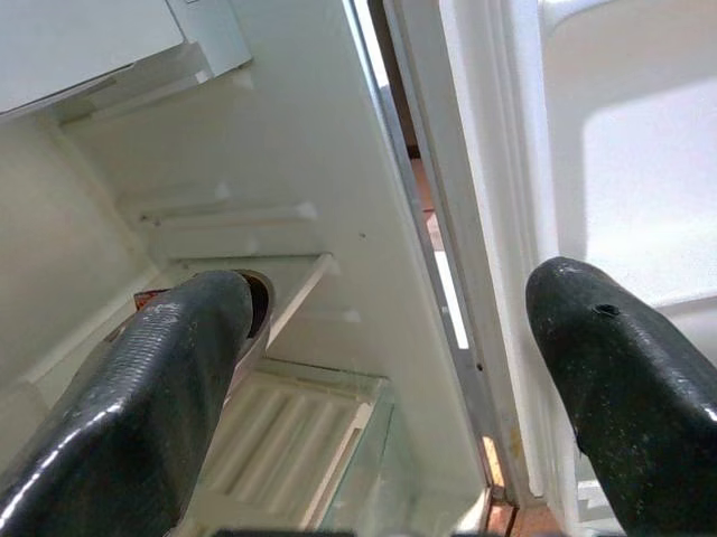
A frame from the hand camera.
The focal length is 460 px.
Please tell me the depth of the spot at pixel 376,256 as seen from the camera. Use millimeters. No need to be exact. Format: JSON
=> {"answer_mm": 403}
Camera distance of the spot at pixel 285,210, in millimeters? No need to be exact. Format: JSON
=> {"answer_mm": 409}
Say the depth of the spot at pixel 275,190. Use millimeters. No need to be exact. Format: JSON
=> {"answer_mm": 397}
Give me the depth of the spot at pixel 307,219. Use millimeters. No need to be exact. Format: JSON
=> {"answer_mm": 407}
